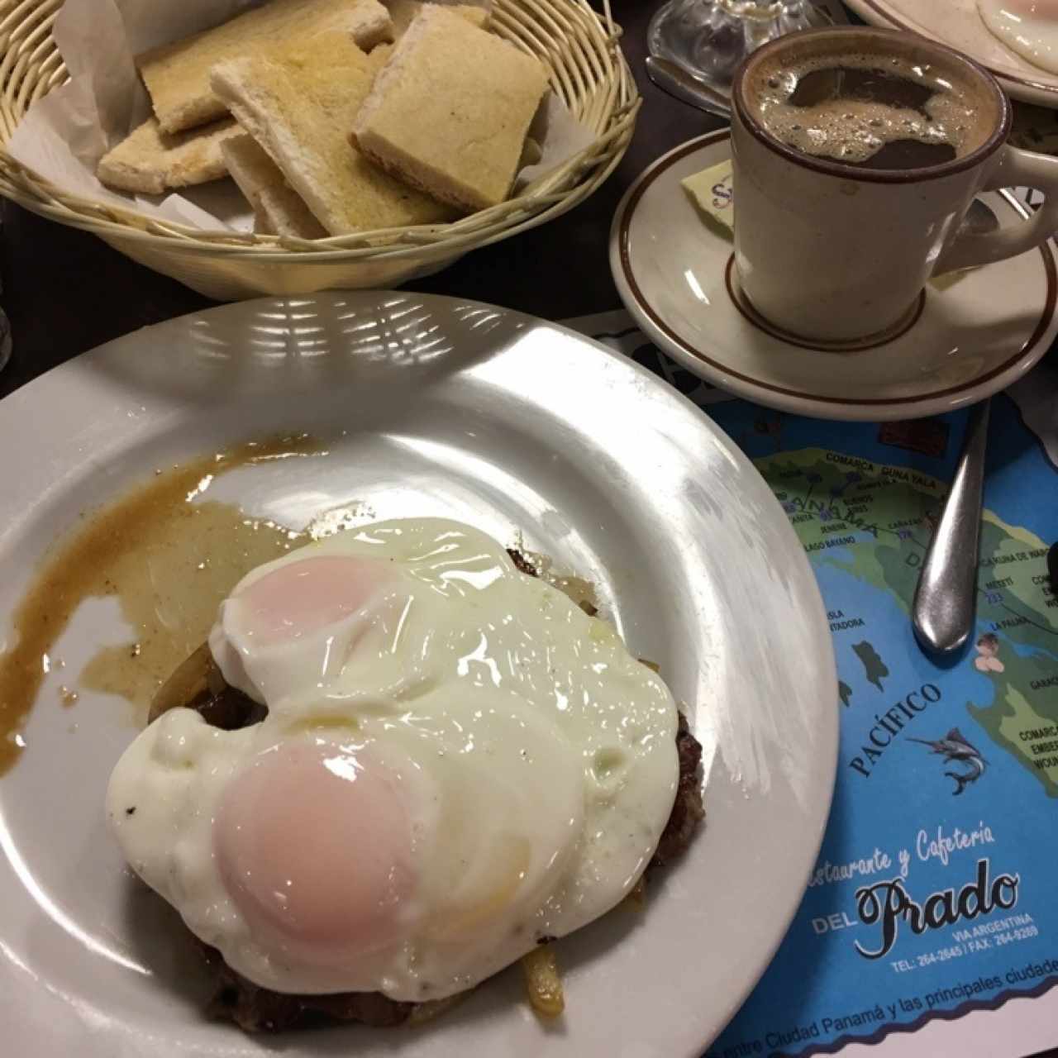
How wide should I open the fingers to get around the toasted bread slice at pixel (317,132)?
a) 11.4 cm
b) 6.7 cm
b
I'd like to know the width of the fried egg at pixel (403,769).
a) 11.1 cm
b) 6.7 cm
a
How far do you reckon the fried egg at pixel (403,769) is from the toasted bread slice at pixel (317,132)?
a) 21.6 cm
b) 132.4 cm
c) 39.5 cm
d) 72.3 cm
a
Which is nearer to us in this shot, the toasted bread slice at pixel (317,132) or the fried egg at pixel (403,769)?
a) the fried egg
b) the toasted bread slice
a
